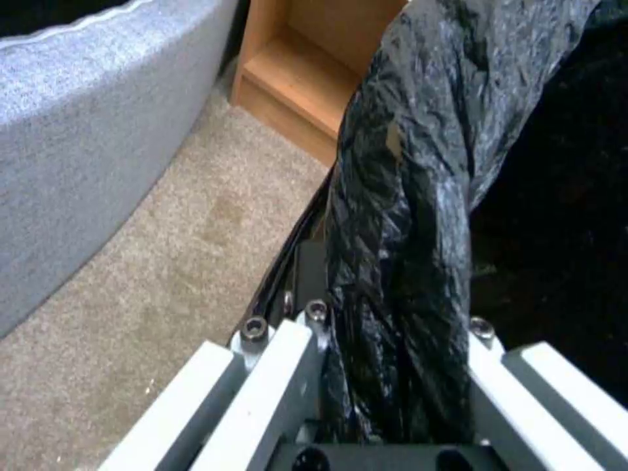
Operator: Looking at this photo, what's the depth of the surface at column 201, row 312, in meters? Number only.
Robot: 0.386
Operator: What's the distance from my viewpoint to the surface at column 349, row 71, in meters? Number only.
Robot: 0.826
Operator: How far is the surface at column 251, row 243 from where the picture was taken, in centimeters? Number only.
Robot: 47.8
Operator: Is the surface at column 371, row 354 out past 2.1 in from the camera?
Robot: yep
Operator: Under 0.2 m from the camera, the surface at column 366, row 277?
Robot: yep
